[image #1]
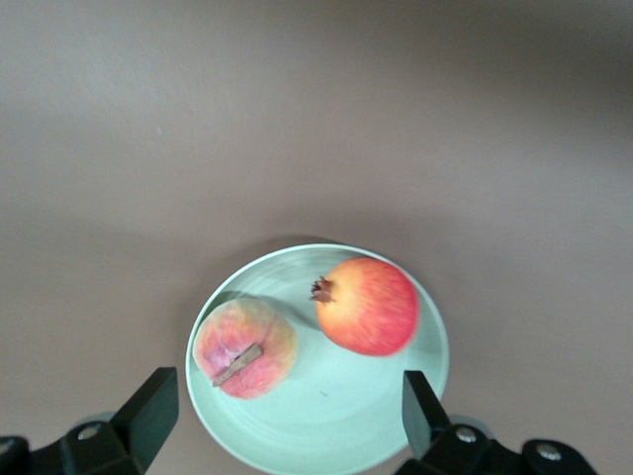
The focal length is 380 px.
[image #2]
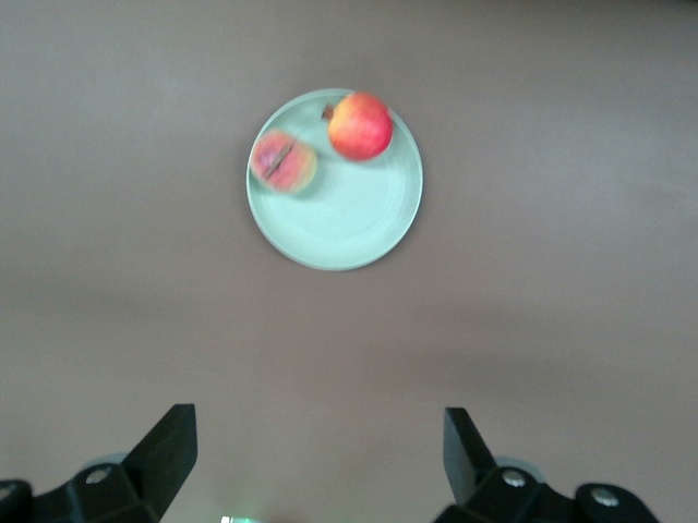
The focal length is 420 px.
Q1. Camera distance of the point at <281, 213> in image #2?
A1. approx. 0.565 m

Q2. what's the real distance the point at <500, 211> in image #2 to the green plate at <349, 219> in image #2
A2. approx. 0.206 m

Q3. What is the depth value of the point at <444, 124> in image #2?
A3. approx. 0.556 m

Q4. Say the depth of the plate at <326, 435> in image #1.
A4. approx. 0.370 m

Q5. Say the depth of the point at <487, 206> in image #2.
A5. approx. 0.575 m

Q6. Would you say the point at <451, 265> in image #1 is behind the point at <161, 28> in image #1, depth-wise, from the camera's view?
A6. yes

